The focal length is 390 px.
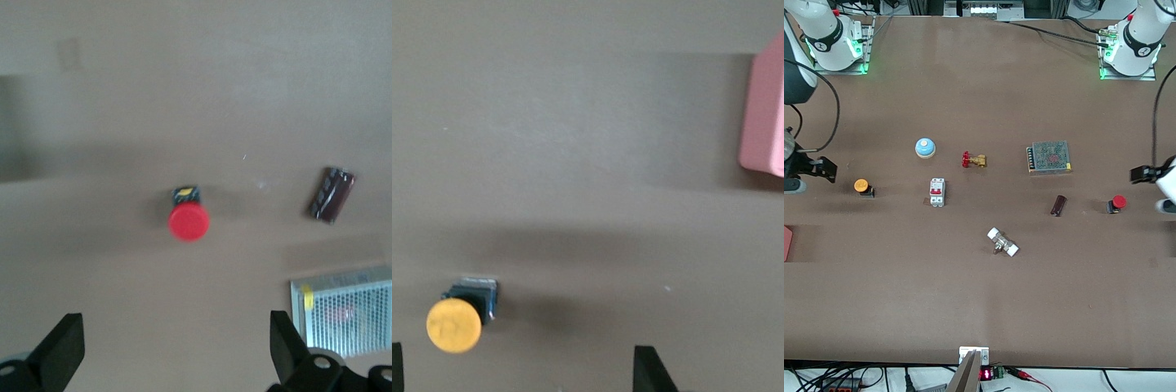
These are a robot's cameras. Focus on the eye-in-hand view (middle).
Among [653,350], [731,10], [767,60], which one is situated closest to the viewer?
[653,350]

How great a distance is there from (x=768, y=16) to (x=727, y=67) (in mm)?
51

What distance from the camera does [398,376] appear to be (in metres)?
0.138

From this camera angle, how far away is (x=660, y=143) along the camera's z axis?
0.341m

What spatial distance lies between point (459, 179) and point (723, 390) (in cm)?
30.0

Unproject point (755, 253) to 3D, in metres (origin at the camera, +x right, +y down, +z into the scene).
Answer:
(0.143, 0.050, 0.351)

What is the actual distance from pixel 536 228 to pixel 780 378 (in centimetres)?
25.4

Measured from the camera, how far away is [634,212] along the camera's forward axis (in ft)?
1.126

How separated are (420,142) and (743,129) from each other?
27.4 cm

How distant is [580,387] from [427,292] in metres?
0.163

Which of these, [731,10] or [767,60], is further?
[731,10]

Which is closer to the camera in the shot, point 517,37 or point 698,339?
point 517,37

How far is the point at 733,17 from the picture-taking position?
0.339m

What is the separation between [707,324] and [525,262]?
0.169 metres

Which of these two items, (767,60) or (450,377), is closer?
(767,60)

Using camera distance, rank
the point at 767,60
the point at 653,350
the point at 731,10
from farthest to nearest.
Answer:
the point at 731,10 > the point at 767,60 > the point at 653,350

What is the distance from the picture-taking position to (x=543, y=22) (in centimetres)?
33.1

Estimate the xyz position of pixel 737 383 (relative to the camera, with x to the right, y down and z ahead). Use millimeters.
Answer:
(133, 167, 356)

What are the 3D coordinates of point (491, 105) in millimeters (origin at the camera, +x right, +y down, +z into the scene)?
(-83, -77, 332)

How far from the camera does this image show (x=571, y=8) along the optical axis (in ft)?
1.088

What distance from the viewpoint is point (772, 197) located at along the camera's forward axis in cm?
34.9

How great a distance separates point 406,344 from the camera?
0.338 meters

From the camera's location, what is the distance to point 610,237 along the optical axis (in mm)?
343
